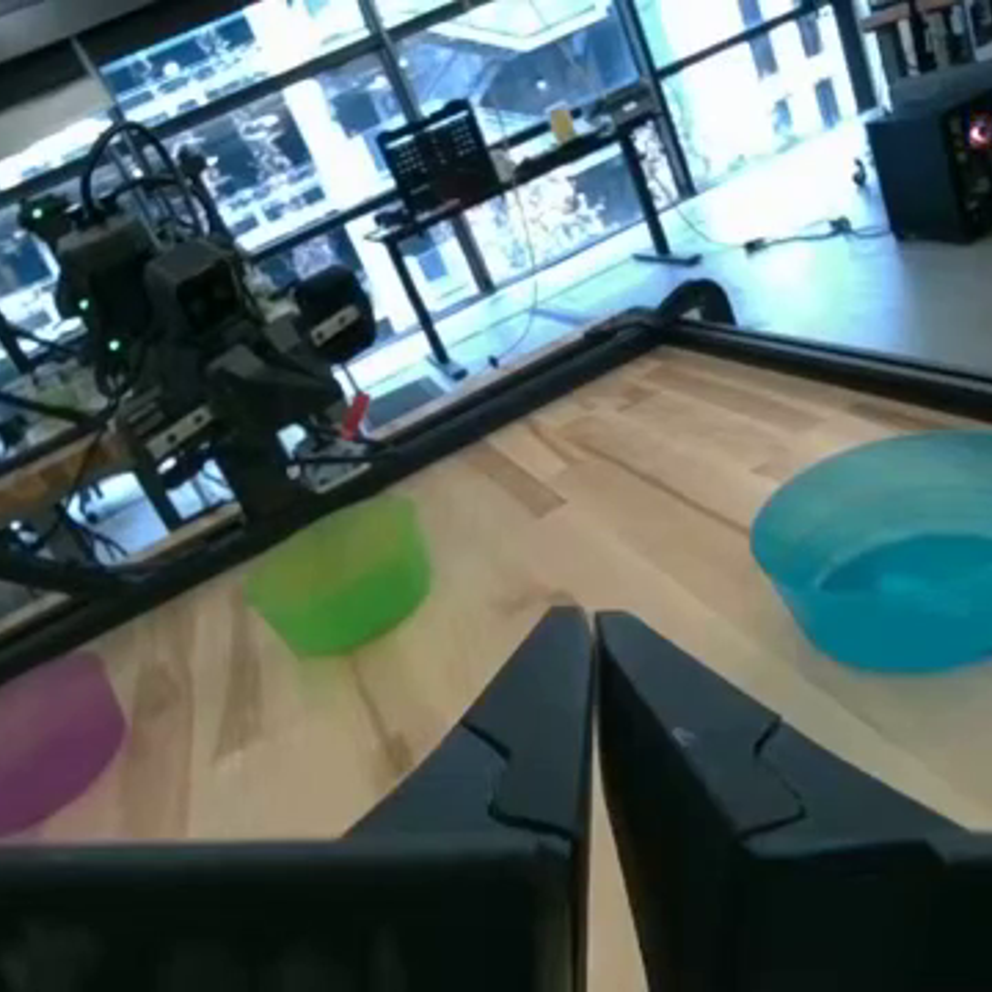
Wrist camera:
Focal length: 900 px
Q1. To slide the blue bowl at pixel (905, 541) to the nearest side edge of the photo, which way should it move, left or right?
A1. right

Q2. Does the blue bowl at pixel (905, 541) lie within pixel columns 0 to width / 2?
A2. no

